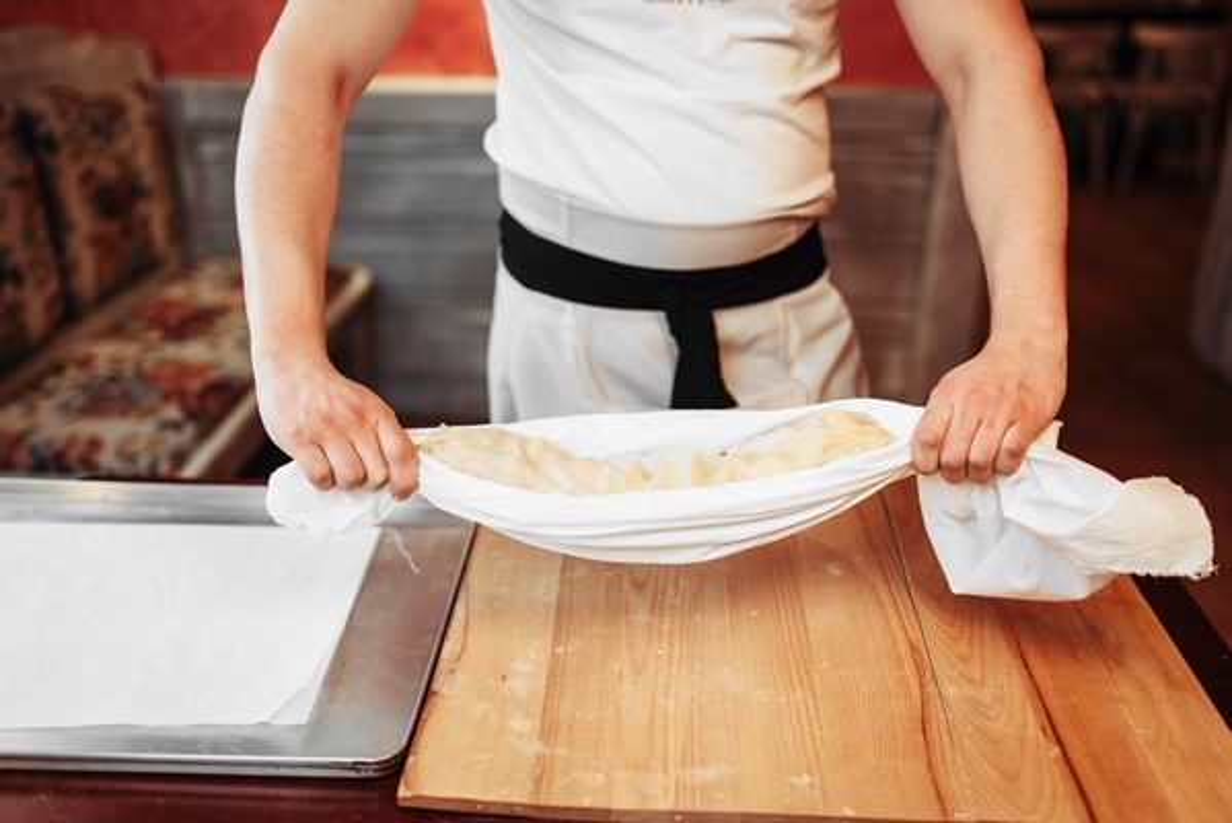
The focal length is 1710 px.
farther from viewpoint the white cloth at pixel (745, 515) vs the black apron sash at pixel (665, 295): black apron sash
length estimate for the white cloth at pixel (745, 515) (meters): 0.734
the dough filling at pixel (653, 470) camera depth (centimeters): 141.9
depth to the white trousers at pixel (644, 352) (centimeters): 170.0
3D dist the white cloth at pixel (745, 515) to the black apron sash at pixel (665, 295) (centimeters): 38.3
